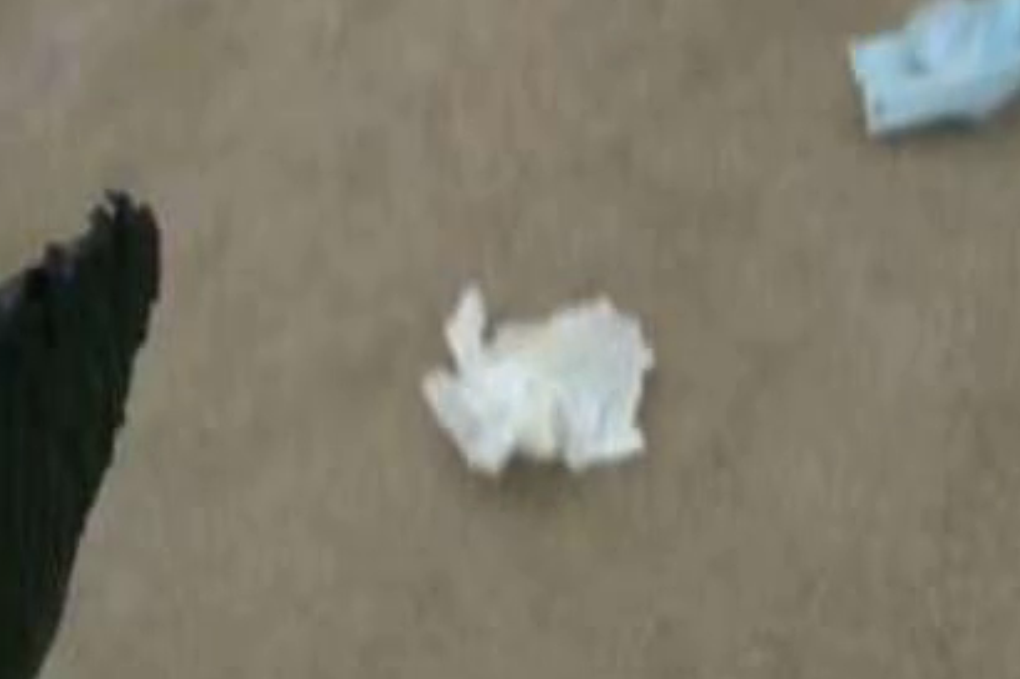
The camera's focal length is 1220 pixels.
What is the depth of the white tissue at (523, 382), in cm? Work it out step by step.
Physical span ≈ 10.2 cm
Opposite edges: (429, 374), (640, 394)
Span in pixels = sqrt((640 - 429)^2 + (394 - 374)^2) = 212 px
Distance from the camera = focal length * physical span / span in pixels = 1220 * 10.2 / 212 = 58.7 cm
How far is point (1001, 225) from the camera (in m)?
0.64
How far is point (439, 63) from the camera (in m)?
0.76
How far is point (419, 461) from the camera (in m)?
0.57
